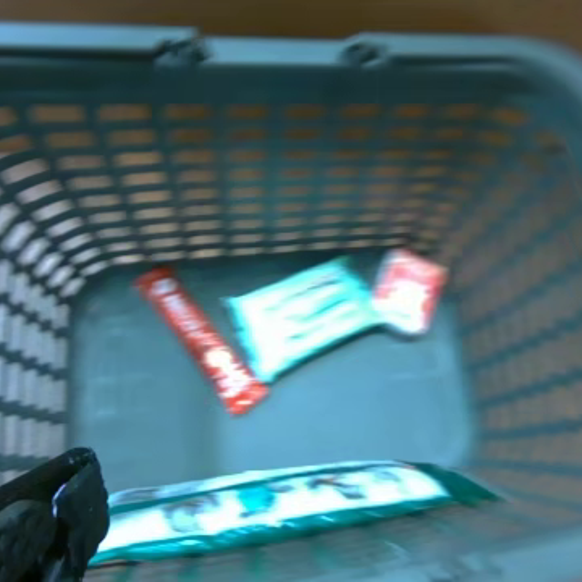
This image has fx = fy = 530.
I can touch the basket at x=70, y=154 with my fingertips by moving 0.184 meters to the left, 0.005 meters up and 0.264 meters forward.
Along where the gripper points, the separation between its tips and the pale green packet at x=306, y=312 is 0.354 meters.
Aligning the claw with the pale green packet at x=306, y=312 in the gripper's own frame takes 0.050 meters to the left and 0.157 meters down.
